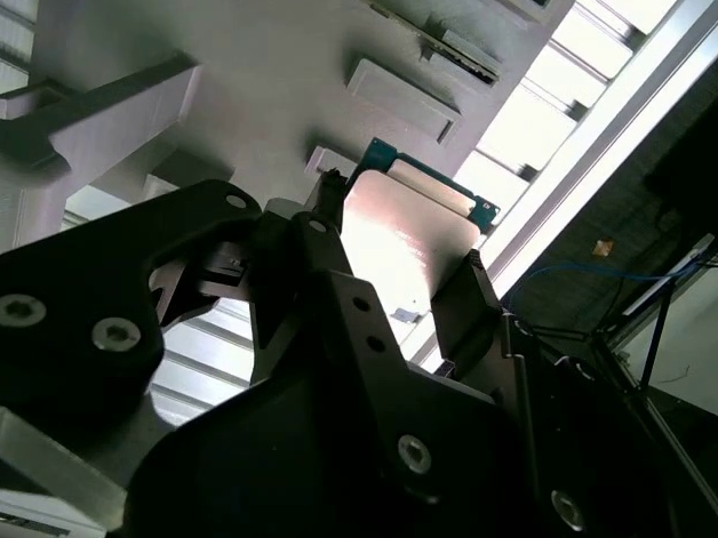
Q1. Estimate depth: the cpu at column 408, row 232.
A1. 14.2 centimeters

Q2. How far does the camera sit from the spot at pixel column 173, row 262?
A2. 9.0 centimeters

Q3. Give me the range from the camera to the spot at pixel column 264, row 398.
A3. 7.0 centimeters

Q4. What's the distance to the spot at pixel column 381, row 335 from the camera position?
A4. 8.3 centimeters

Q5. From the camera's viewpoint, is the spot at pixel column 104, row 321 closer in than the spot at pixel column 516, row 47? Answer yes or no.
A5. yes

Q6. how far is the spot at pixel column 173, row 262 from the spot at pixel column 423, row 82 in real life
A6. 17.5 centimeters

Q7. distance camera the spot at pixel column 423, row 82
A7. 22.3 centimeters

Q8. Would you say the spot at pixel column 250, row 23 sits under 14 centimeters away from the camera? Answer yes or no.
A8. no

